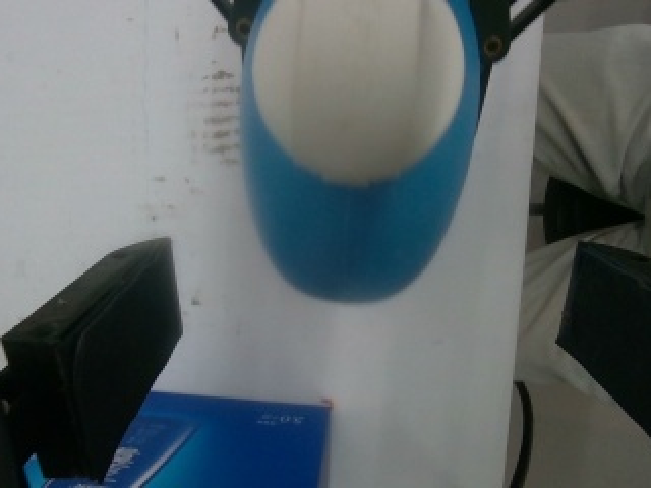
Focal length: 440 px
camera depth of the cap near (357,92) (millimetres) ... 69
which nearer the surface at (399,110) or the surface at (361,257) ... surface at (399,110)
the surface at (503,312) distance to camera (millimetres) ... 346
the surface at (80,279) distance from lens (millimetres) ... 79
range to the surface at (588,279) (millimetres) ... 87
